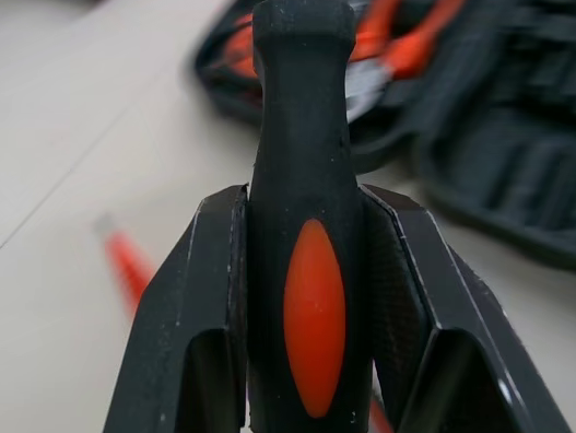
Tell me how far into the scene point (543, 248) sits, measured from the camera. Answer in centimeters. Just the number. 19.5
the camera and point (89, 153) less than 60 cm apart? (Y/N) Y.
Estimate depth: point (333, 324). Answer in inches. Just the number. 2.8
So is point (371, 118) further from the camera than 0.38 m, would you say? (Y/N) N.
